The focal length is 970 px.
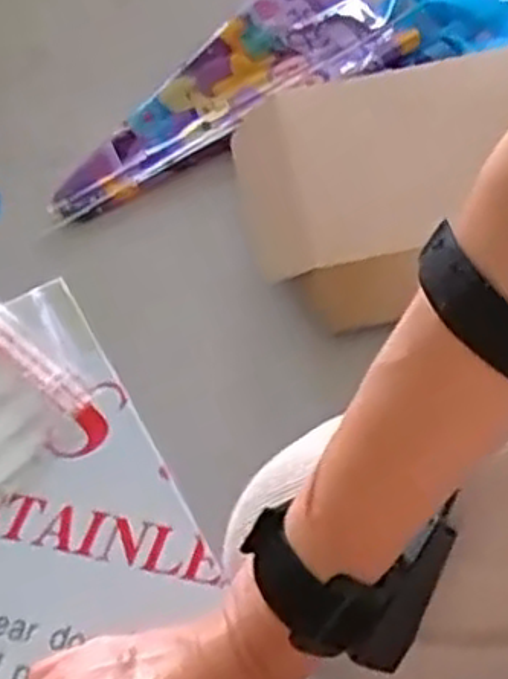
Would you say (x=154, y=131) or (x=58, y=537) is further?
(x=154, y=131)

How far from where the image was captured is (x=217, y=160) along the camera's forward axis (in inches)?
46.17

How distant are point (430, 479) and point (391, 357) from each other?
0.165ft

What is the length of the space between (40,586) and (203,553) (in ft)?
0.254

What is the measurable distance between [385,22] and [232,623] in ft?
3.199

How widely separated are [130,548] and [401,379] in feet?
0.643

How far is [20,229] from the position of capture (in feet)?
3.943

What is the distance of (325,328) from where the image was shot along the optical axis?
3.358 ft

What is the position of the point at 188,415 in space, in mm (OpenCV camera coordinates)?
(-88, 105, 1390)

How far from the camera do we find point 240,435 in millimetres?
1444

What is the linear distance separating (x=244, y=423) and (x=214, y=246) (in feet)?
0.997

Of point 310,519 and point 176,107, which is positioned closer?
point 310,519

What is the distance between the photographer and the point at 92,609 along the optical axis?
1.575 ft

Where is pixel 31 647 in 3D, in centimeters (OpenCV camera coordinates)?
(-10.0, 14.1, 47.4)

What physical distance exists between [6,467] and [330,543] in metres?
0.211

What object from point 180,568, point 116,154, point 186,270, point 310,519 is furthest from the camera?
point 186,270

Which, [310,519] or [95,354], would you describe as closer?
[310,519]

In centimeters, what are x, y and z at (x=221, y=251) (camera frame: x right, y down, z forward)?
(-3.9, -11.6, 127.6)

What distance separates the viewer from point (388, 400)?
359 millimetres

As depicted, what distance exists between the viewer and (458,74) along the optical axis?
1111mm

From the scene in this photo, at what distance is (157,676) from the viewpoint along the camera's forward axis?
1.302 ft

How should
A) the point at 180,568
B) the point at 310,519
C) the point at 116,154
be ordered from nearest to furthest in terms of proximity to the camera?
the point at 310,519 < the point at 180,568 < the point at 116,154

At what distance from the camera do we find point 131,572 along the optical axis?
0.485 m
